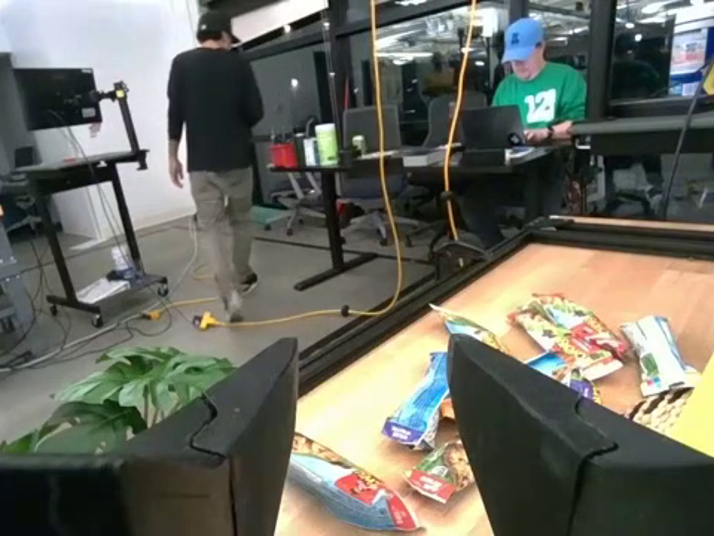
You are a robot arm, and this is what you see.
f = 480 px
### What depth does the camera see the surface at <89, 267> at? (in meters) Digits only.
3.75

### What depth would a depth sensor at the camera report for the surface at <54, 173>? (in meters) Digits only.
2.74

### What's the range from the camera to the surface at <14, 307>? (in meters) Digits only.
2.73

